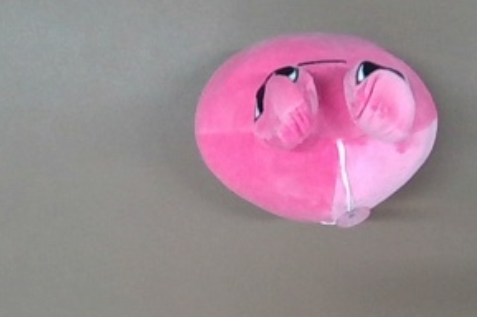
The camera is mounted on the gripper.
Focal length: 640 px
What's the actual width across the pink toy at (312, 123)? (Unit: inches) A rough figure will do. 7 inches
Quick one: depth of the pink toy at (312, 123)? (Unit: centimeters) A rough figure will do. 42 centimeters
